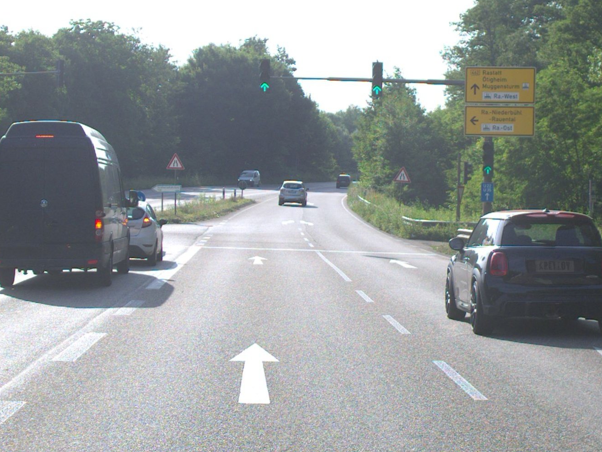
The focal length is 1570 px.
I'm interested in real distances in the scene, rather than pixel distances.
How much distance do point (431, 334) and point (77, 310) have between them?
18.3 feet

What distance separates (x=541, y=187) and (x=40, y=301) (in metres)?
56.5

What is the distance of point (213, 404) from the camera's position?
38.9 ft

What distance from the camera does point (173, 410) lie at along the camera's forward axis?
11580 millimetres

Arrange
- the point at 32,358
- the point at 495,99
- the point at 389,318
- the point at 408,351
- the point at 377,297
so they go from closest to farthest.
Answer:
the point at 32,358, the point at 408,351, the point at 389,318, the point at 377,297, the point at 495,99

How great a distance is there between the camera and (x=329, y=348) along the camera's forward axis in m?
16.2

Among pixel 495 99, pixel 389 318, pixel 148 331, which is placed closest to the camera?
pixel 148 331

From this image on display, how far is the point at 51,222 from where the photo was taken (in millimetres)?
26007

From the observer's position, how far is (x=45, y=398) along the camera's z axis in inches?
473

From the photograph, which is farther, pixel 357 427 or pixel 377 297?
pixel 377 297

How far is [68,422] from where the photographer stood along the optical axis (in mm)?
10779

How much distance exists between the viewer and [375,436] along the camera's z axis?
34.3 feet

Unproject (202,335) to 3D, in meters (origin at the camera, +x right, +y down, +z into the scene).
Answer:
(-1.11, 1.23, 17.67)

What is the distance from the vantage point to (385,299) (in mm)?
24651

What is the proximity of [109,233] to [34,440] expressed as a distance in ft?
53.3

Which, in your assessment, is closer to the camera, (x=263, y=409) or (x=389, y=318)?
(x=263, y=409)

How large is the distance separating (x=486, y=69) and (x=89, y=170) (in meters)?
27.4

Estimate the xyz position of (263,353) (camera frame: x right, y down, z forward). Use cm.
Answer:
(-37, 127, 1569)

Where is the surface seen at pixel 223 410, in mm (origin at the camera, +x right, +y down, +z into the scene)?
(-568, 1345, 11522)

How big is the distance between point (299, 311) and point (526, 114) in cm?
3082

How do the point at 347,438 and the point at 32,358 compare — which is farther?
the point at 32,358

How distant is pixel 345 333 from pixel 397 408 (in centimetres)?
651

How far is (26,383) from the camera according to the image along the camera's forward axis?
516 inches
